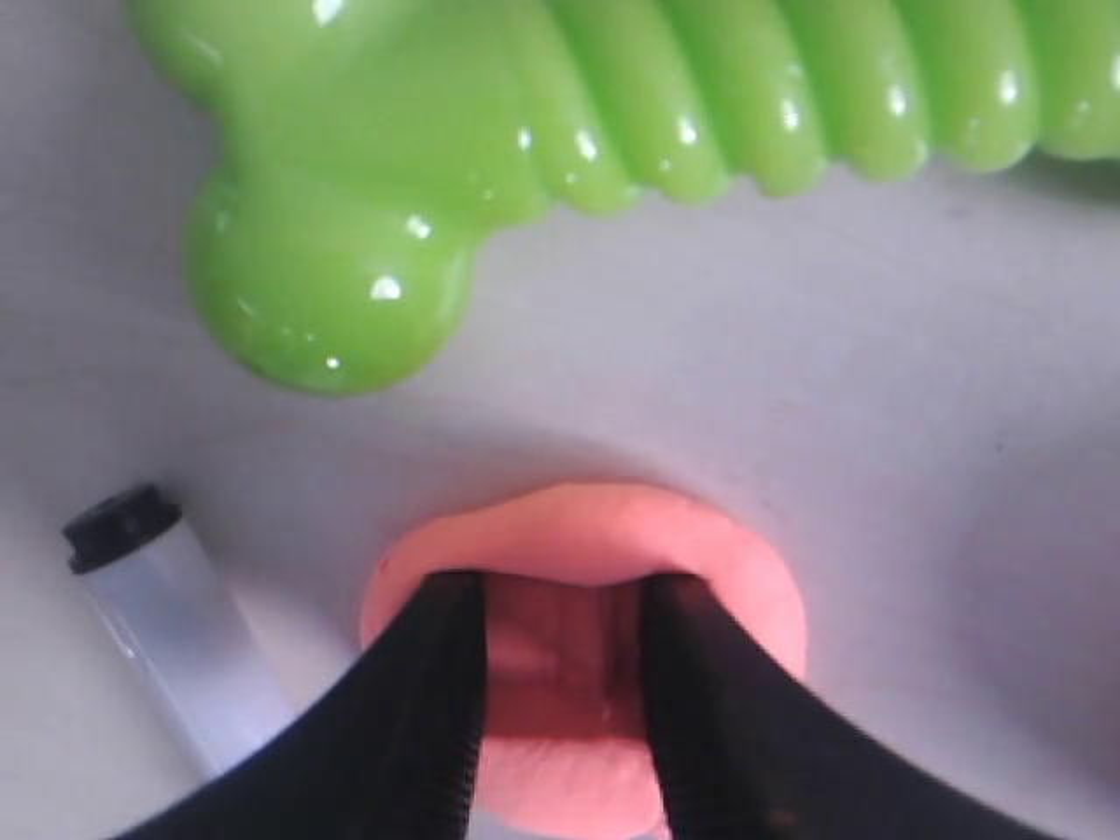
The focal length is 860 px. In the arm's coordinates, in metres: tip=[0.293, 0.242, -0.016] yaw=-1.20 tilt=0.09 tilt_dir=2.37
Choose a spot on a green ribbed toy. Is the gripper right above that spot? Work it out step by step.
Green ribbed toy: at (398, 130)
Going straight down, the gripper lands at: (568, 628)
Offset right in the picture ≈ -0.018 m
Offset up in the picture ≈ 0.067 m
Picture right, in the arm's axes = (cos(yaw), sin(yaw)) = (cos(-1.20), sin(-1.20)) = (0.362, -0.932)
Picture up, in the arm's axes = (-sin(yaw), cos(yaw)) = (0.932, 0.362)
Move = offset right × picture right + offset up × picture up = -0.018 × (0.362, -0.932) + 0.067 × (0.932, 0.362) = (0.056, 0.041) m
Goal = tip + move = (0.293, 0.242) + (0.056, 0.041) = (0.349, 0.283) m
Length of the move = √(0.056² + 0.041²) = 0.069 m
Lined up (within 0.02 m)? 0.069 ≥ 0.02, so no
